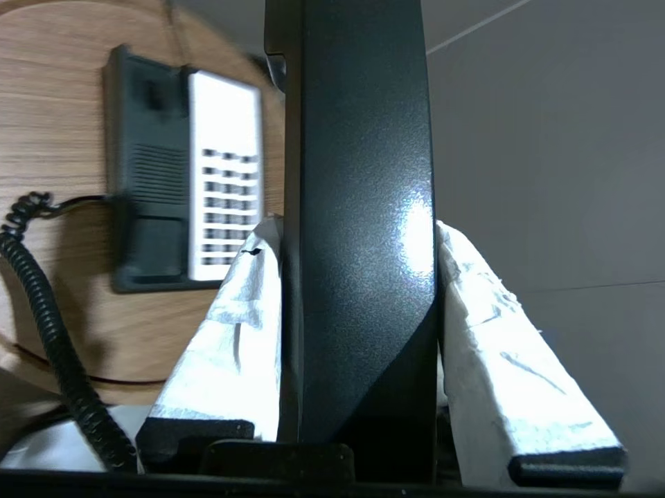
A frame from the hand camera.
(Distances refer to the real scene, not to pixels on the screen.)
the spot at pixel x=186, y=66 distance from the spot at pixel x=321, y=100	390 mm
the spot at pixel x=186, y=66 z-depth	436 mm
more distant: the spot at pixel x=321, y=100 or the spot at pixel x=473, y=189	The spot at pixel x=473, y=189
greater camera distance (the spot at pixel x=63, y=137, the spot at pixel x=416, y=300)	The spot at pixel x=63, y=137
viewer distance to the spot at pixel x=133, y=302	418 mm
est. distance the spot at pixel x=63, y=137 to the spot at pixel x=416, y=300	409 mm
